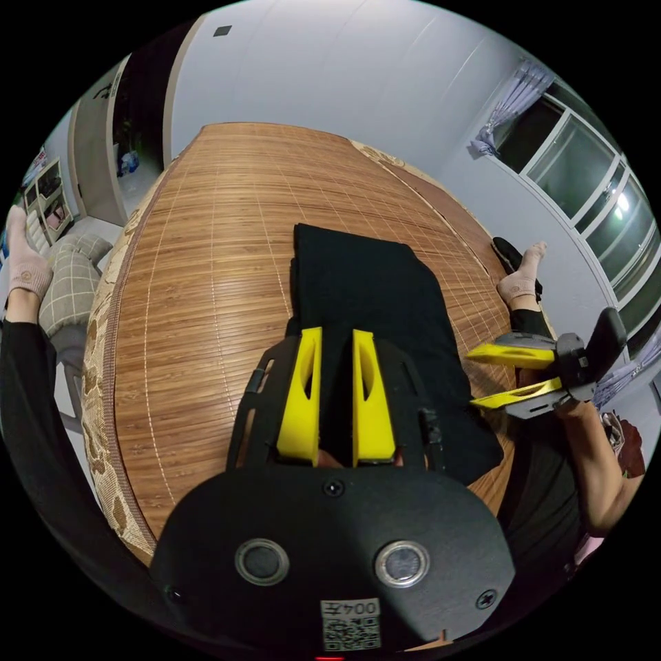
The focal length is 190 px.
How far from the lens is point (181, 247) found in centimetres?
18.8

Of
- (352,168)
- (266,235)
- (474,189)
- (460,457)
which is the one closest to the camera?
(460,457)

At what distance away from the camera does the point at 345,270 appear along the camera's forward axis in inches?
9.67

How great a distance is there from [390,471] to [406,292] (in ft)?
0.81

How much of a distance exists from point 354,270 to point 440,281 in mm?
221

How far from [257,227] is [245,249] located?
54mm

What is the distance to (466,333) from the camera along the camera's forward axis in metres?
0.31

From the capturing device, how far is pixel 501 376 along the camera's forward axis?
0.31 meters

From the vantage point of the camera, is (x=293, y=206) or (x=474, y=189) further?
(x=474, y=189)

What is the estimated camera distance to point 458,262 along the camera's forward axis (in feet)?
1.46

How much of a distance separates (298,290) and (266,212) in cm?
18.0

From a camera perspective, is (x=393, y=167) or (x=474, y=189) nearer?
(x=393, y=167)

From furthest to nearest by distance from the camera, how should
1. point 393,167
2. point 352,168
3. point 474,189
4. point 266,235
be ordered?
point 474,189, point 393,167, point 352,168, point 266,235

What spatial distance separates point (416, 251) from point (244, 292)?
355 mm

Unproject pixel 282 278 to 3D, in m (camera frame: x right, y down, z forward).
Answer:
(-0.061, -0.069, 0.221)

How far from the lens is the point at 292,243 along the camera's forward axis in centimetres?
25.4

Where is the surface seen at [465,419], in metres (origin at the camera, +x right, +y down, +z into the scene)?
(0.171, 0.107, 0.203)

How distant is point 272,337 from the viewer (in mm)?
185

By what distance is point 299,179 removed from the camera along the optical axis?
1.208 ft

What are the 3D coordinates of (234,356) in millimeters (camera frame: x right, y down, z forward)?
(-90, 18, 163)

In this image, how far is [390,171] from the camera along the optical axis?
726 millimetres

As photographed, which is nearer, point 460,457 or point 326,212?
point 460,457

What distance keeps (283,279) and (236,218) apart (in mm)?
145
